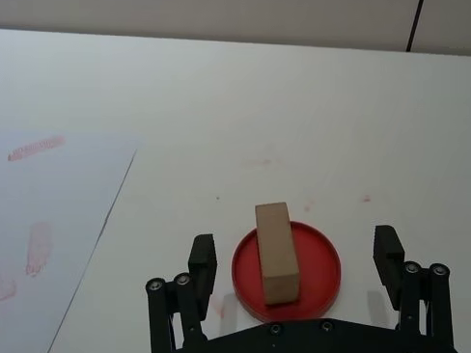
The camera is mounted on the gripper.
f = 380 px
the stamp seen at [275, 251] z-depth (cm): 21
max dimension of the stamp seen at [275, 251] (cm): 6
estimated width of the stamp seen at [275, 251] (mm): 19
